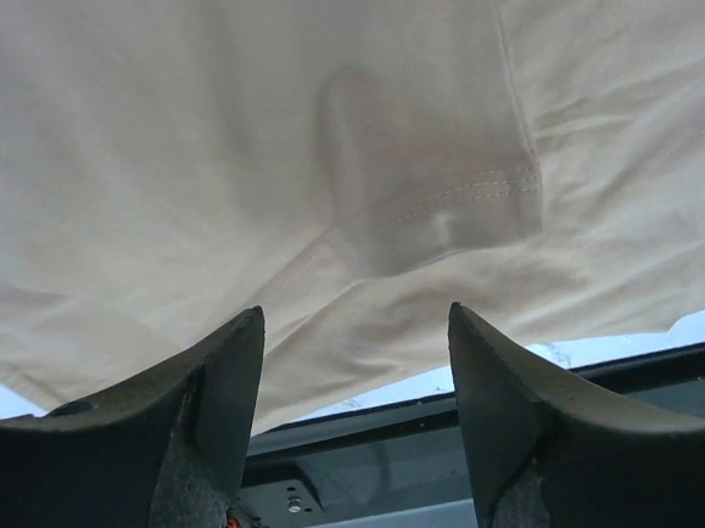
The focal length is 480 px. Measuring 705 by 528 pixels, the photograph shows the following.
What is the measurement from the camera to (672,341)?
258mm

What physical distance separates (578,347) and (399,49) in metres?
0.19

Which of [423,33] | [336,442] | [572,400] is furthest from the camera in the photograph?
[336,442]

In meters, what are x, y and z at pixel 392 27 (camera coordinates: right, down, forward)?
(0.012, -0.069, 0.137)

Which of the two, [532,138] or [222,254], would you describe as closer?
[532,138]

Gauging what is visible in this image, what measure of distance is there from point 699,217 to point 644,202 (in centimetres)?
3.0

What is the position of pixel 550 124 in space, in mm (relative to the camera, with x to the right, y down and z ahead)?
(68, -48, 162)

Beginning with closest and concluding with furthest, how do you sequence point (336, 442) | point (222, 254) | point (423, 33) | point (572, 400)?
point (572, 400)
point (423, 33)
point (222, 254)
point (336, 442)

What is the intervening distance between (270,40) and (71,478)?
0.12 metres

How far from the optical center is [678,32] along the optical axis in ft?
0.47

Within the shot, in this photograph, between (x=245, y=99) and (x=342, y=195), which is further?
(x=342, y=195)

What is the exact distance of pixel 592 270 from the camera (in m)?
0.21

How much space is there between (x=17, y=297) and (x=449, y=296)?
0.18m

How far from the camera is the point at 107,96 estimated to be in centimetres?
14.5

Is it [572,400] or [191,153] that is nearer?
[572,400]

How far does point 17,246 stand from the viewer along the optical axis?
7.11 inches

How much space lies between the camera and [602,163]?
0.17m

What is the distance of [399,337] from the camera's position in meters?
0.24

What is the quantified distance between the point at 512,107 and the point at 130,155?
0.13 metres

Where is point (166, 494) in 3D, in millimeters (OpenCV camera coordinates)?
(-30, 37, 77)

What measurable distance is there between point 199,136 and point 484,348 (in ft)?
0.36

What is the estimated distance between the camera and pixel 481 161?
16.9 centimetres

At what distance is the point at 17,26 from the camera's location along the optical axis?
13.0 centimetres
